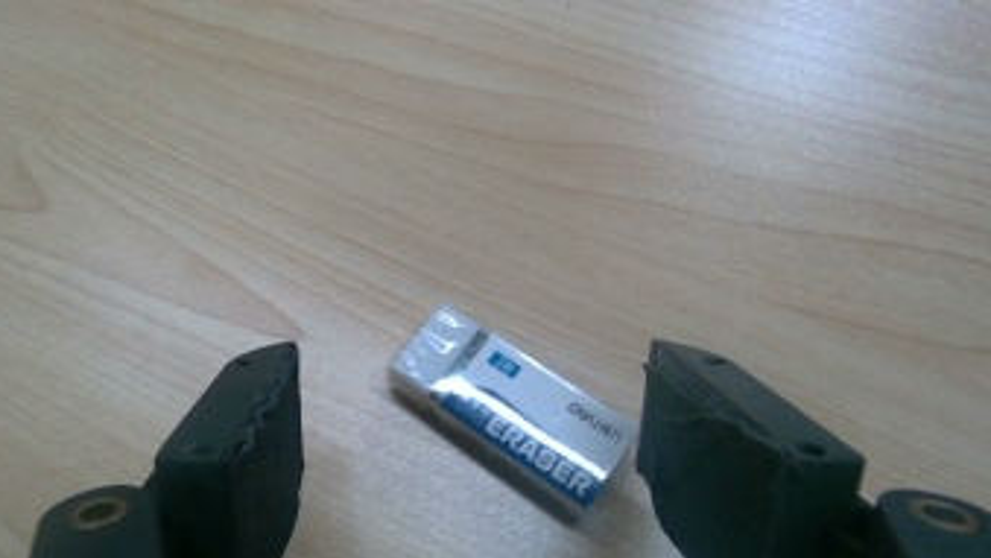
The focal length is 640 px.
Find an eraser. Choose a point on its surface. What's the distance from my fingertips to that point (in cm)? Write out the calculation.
Where the fingertips would meet: pixel (467, 387), depth: about 11.2 cm
Eraser: pixel (536, 422), depth: about 11.1 cm
Forward = object depth - fingertip depth = 11.1 - 11.2 = -0.1 cm
Right of the fingertips: about 1.2 cm
Down from the fingertips: about 0.6 cm
Straight-line distance = sqrt(forward^2 + right^2 + down^2) = sqrt((-0.1)^2 + 1.2^2 + 0.6^2) = 1.3 cm
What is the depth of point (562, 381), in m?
0.114
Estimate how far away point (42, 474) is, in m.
0.122
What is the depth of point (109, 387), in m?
0.129
